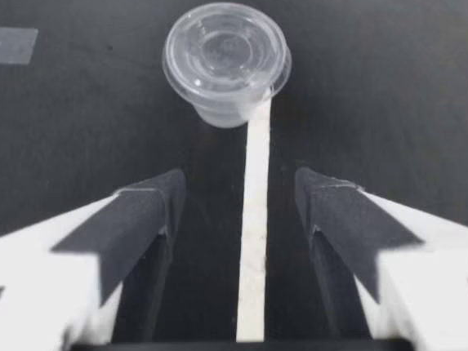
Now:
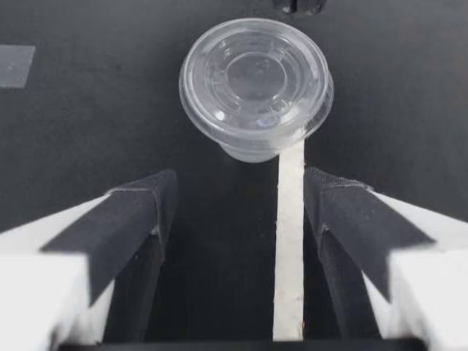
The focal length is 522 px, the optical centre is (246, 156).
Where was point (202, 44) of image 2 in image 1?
[181, 24]
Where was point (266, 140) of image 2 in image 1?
[236, 103]
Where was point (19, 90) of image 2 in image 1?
[24, 66]
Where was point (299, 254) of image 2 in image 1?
[264, 201]
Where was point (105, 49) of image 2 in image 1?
[99, 32]
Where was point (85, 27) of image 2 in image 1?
[81, 13]
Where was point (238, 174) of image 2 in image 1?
[213, 136]
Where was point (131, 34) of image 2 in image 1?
[121, 20]
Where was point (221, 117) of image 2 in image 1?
[197, 83]
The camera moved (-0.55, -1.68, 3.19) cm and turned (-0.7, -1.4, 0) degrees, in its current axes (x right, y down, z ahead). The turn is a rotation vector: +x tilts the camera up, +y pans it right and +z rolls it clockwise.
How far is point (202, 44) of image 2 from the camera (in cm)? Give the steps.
Same point in image 1: (181, 24)
Lens distortion: small
With the camera's turn undone = (181, 24) rotated by (0.7, 1.4, 0) degrees = (194, 18)
Disparity in y = 18 - 44 = -26 px
Pixels from centre = 18 - 156 = -138 px
Depth = (focal length · move down - pixels from centre · move ahead) / disparity = (522 · (-1.68) - (-138) · 3.19) / (-26) = (-876.96 - (-440.22)) / (-26) = -436.74 / (-26) = 16.8 cm
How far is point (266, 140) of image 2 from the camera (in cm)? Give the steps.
Same point in image 1: (236, 103)
Lens distortion: small
With the camera's turn undone = (236, 103) rotated by (0.7, 1.4, 0) degrees = (249, 97)
Disparity in y = 97 - 140 = -43 px
Pixels from centre = 97 - 156 = -59 px
Depth = (focal length · move down - pixels from centre · move ahead) / disparity = (522 · (-1.68) - (-59) · 3.19) / (-43) = (-876.96 - (-188.21)) / (-43) = -688.75 / (-43) = 16.0 cm
